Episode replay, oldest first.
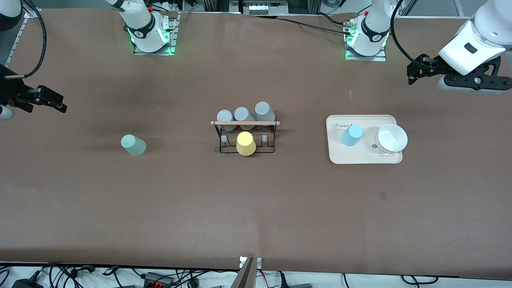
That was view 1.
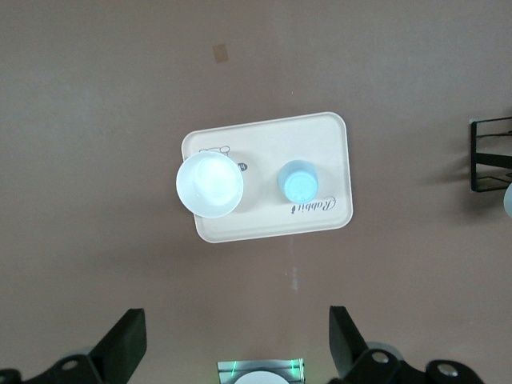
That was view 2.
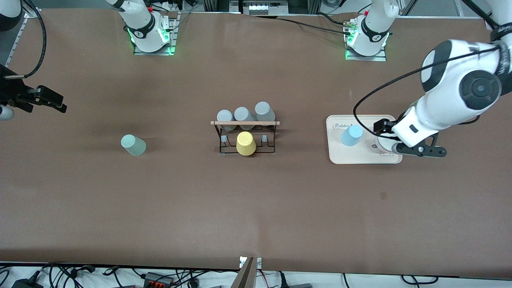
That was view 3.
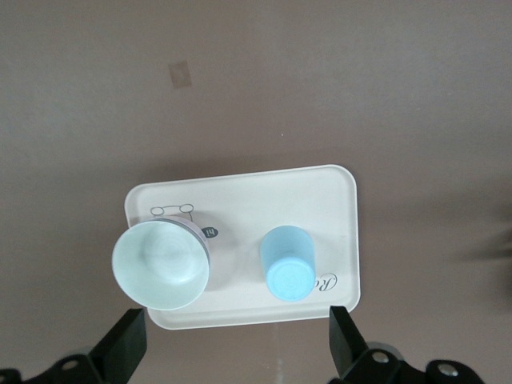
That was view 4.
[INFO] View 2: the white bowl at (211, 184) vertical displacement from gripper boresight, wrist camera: up by 4.6 centimetres
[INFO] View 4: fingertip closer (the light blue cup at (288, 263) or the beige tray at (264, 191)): the light blue cup
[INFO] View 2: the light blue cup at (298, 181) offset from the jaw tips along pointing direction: 34.5 centimetres
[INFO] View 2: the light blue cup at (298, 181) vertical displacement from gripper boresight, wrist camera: up by 5.5 centimetres
